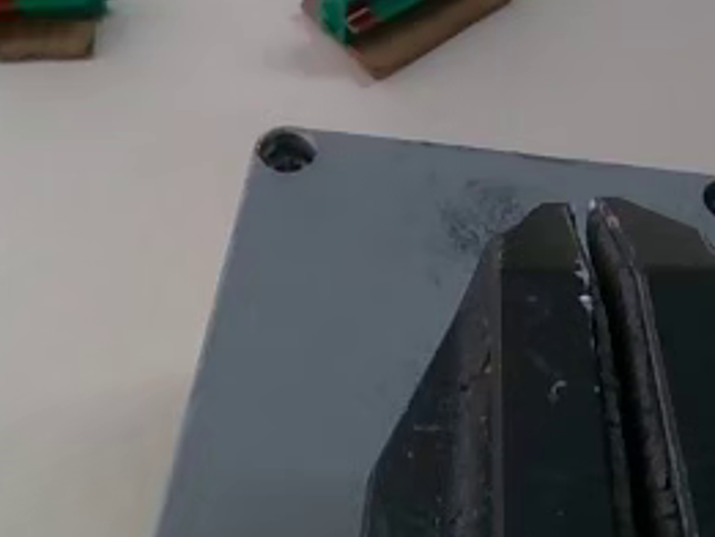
**Say the depth of the lid at x=428, y=291. A rough figure will do.**
Around 14 cm.

**Say the depth of pixel x=456, y=36. A rough figure will do.**
Around 24 cm.

**Say the depth of pixel x=42, y=6. A rough figure will do.**
Around 23 cm.

